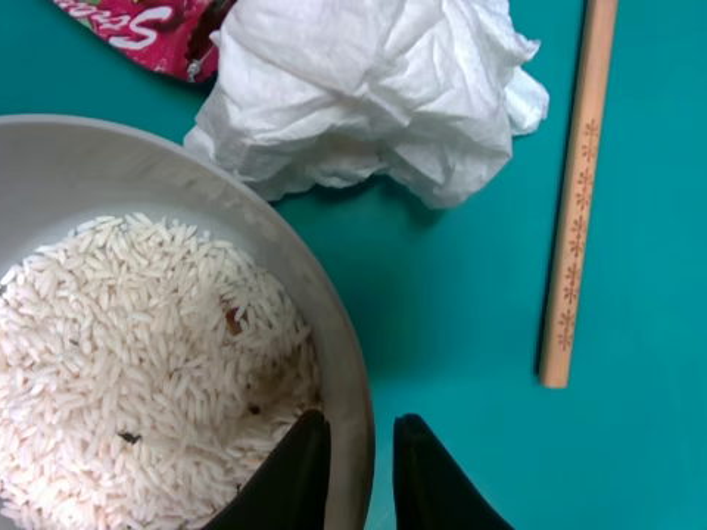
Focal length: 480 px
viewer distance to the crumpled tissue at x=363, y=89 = 8.0 centimetres.
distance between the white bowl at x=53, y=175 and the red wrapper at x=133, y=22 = 4.5 centimetres.
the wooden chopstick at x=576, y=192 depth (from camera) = 12.8 centimetres.
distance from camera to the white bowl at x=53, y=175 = 11.1 centimetres.
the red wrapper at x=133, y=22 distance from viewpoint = 12.2 centimetres.
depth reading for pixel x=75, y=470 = 11.6 centimetres.
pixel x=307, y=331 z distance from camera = 12.3 centimetres.
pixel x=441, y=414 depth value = 13.5 centimetres.
